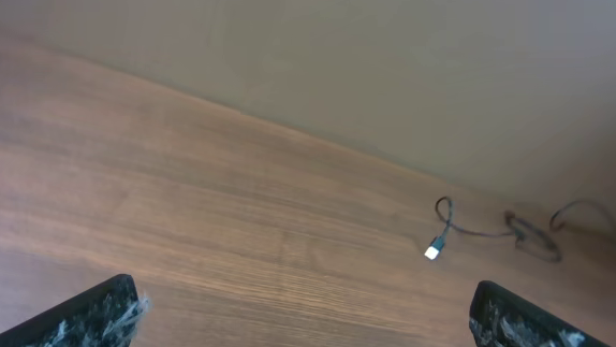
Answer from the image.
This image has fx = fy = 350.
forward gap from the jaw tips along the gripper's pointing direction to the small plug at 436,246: 30 cm.
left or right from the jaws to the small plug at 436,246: Right.
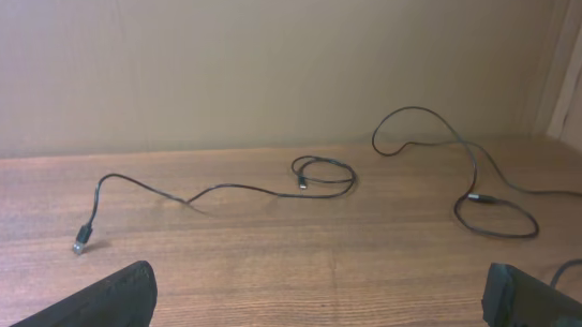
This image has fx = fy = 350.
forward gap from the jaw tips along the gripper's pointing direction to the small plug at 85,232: 24 cm.
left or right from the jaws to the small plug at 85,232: Left.
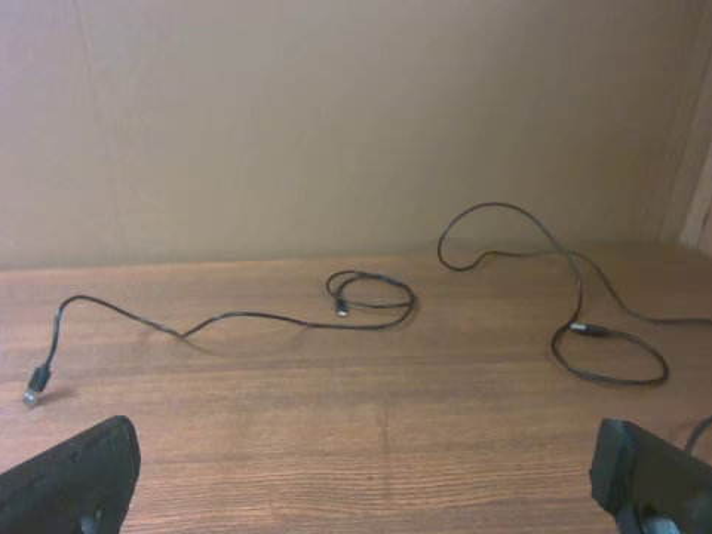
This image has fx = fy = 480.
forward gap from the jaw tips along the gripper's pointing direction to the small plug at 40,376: 24 cm.
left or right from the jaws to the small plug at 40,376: Left.
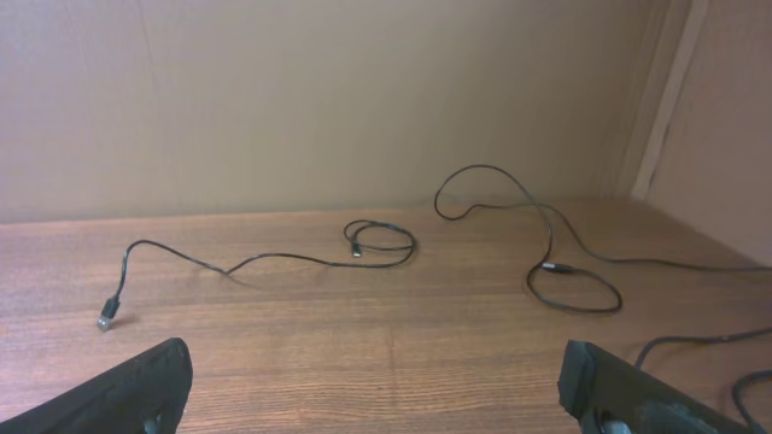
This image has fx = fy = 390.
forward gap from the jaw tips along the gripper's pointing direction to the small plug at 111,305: 24 cm.
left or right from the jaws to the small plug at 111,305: Left.
